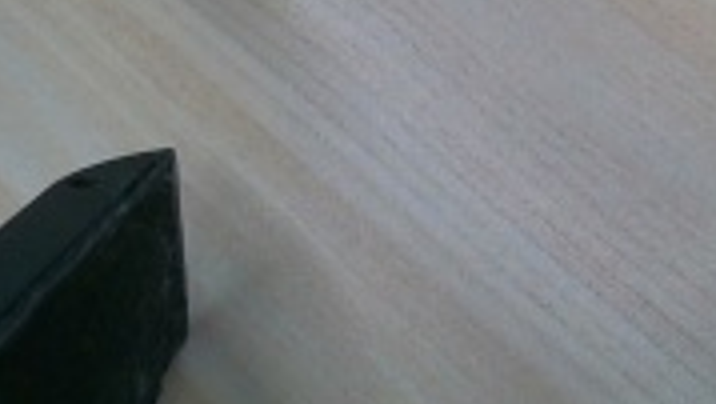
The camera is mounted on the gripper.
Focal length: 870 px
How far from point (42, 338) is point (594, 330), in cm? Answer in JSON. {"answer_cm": 6.1}
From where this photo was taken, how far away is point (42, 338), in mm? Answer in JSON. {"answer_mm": 64}
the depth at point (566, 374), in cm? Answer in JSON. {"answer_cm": 9.9}
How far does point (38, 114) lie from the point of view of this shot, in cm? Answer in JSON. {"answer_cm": 12.1}
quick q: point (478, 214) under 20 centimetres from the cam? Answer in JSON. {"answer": true}
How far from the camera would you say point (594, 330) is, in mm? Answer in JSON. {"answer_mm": 100}
